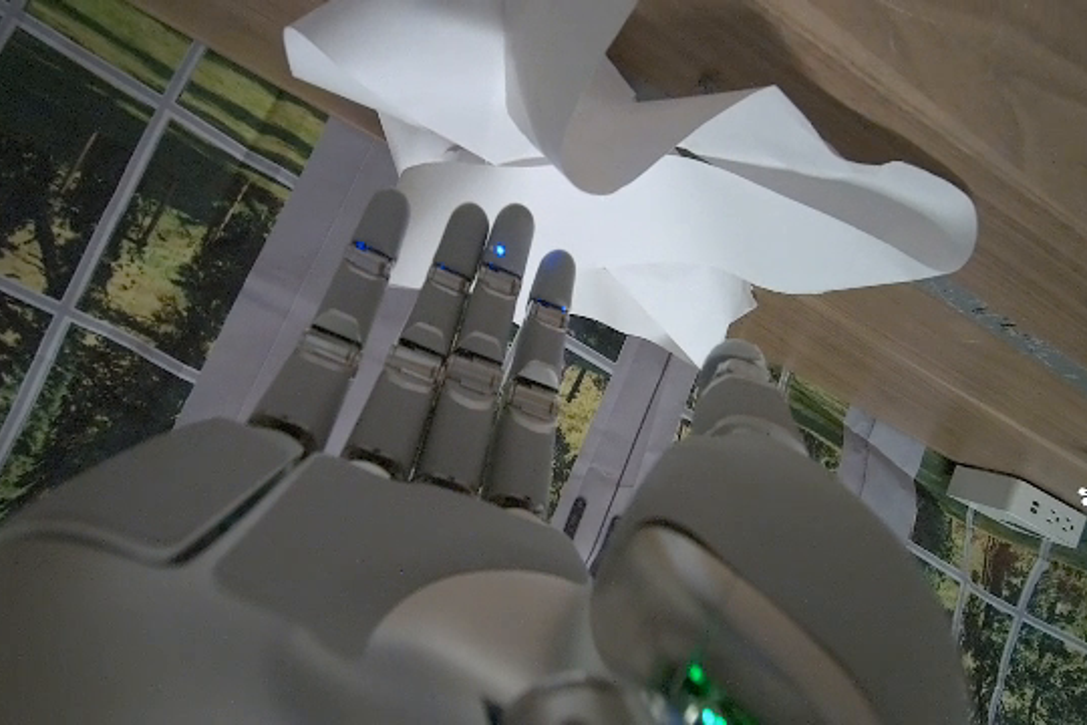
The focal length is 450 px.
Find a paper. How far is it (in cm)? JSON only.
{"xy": [651, 210], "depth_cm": 27.8}
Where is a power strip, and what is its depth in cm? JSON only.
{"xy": [1005, 496], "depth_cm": 58.6}
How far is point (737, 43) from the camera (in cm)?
18.8
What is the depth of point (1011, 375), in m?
0.35
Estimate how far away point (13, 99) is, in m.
0.39
